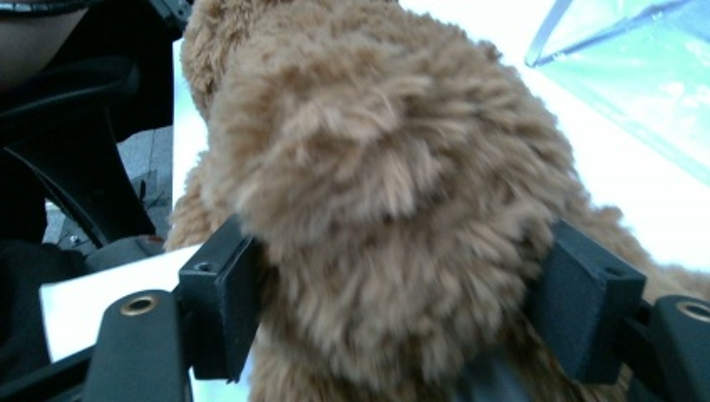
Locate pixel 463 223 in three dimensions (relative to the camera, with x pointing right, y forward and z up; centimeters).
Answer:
(2.2, 7.5, -0.5)

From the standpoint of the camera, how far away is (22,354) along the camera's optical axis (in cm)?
23.3

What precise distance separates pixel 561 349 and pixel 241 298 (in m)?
0.067

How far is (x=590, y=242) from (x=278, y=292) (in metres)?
0.069

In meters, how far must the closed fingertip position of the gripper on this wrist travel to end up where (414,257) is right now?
0.039

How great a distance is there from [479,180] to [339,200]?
0.030 m

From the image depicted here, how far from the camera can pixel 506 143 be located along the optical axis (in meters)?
0.079

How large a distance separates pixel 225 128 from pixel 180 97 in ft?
1.113

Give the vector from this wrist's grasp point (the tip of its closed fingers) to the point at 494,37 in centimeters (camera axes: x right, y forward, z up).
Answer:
(11.8, 21.6, 15.4)

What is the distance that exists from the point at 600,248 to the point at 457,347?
0.036 meters

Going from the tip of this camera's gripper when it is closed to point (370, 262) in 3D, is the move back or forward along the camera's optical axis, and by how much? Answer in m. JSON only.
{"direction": "back", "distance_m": 0.037}

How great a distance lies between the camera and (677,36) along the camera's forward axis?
0.272 m

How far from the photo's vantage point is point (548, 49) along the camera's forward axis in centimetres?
28.9

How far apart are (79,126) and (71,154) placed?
3.9 centimetres

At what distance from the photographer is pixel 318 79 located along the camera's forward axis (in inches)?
3.17

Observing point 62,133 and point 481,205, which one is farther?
point 62,133

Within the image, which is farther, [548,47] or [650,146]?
[548,47]

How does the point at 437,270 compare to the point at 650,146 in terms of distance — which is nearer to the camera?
the point at 437,270

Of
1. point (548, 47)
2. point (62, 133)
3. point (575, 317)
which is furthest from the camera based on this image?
point (62, 133)

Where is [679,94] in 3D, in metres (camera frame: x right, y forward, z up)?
(0.210, 0.235, 0.069)

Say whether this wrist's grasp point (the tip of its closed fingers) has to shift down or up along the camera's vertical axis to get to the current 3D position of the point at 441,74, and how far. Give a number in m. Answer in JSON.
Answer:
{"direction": "up", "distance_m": 0.035}

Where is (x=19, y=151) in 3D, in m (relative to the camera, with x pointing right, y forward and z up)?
(-0.355, 0.382, 0.052)

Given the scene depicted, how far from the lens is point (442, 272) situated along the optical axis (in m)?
0.073

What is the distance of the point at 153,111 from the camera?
123.8 cm

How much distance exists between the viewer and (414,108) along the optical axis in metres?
0.077

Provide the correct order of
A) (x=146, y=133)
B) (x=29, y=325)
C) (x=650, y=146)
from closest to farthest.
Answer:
1. (x=650, y=146)
2. (x=29, y=325)
3. (x=146, y=133)

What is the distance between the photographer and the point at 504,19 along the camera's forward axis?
1.137 feet
